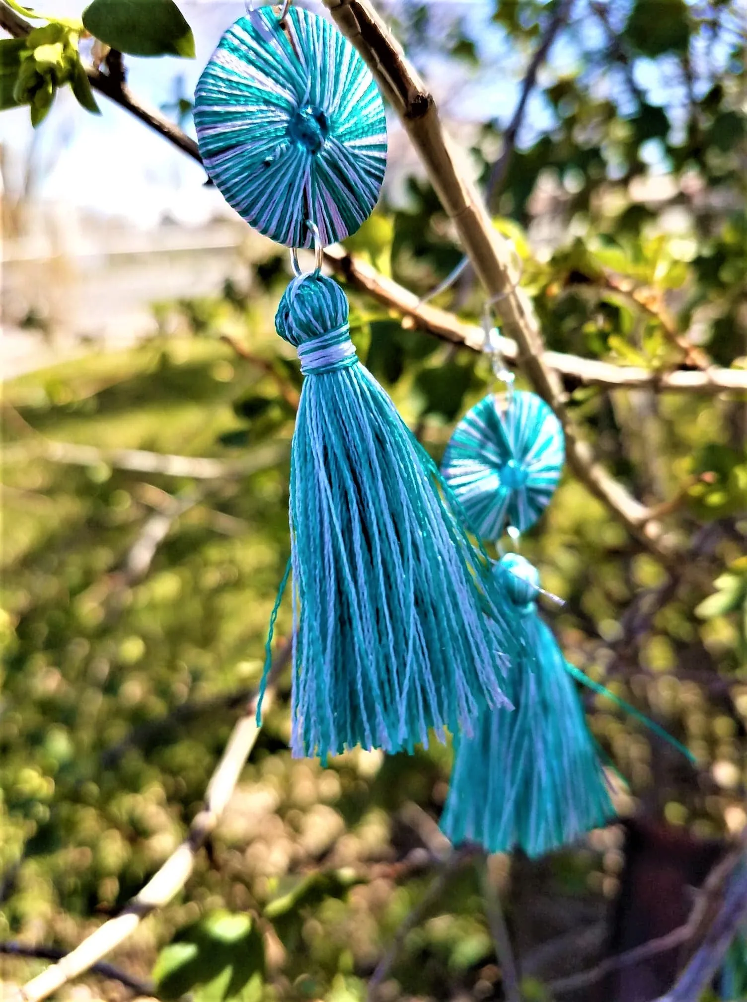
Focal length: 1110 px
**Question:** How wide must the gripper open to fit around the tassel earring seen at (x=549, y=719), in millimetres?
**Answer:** 27 mm

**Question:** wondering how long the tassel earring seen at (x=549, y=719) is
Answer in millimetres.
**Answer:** 89 mm

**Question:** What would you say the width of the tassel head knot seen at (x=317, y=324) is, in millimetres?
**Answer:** 10 mm

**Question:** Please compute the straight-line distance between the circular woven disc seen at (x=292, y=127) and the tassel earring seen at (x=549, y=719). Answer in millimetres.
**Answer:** 106 mm

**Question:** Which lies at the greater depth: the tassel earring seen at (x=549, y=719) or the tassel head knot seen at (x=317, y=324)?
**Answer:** the tassel earring

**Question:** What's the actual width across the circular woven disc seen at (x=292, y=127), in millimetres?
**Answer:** 31 mm

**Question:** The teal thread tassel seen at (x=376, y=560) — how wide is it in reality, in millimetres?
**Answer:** 25 mm

